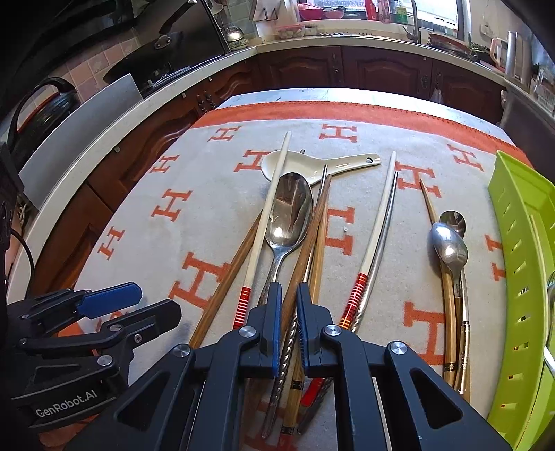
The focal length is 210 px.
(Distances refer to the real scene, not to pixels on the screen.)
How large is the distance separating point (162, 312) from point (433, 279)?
0.590ft

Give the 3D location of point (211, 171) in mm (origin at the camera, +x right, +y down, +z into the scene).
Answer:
(-92, -81, 238)

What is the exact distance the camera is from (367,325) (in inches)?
4.65

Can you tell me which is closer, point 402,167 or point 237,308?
point 237,308

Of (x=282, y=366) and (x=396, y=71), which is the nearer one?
(x=282, y=366)

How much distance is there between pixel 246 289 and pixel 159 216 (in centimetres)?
15.1

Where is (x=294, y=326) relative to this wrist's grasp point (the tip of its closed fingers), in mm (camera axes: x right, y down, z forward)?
(3, 17, -8)

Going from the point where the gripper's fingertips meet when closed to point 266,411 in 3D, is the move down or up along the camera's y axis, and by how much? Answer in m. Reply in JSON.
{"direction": "down", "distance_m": 0.067}

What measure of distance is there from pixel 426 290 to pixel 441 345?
4.1 cm

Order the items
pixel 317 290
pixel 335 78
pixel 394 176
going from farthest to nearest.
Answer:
pixel 335 78 → pixel 394 176 → pixel 317 290

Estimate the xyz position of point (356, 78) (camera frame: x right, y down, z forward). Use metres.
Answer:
(0.277, -0.643, 0.643)

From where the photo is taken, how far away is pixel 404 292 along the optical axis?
12.4 centimetres

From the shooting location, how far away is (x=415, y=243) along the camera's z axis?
5.58 inches

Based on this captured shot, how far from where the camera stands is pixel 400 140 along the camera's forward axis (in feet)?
0.708

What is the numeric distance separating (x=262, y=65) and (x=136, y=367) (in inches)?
40.44

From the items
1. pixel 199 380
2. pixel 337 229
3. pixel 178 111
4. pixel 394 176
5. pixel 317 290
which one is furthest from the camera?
pixel 178 111

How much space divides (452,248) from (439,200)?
0.064 m

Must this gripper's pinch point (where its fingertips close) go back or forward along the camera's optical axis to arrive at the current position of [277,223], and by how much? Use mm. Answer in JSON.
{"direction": "forward", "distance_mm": 28}

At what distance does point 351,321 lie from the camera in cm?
12.0

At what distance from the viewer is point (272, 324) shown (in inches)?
3.31

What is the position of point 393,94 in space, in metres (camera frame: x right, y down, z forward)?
(0.221, -0.298, 0.324)

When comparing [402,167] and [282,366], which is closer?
[282,366]

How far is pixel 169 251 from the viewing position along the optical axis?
18.0cm

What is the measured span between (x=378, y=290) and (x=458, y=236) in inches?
3.11

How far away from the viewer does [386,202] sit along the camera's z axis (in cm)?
16.6

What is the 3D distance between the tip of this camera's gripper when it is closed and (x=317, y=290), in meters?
0.020

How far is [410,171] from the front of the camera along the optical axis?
184 millimetres
